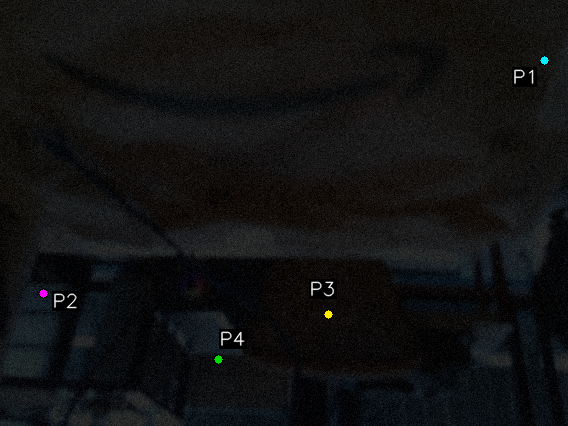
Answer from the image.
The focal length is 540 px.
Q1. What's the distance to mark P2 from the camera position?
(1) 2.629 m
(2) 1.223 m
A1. 1

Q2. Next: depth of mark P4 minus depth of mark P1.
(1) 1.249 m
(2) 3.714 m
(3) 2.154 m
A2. 3

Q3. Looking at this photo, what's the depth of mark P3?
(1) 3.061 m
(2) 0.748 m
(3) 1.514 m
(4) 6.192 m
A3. 3

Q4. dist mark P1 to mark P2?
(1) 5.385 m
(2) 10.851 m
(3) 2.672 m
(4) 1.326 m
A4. 3

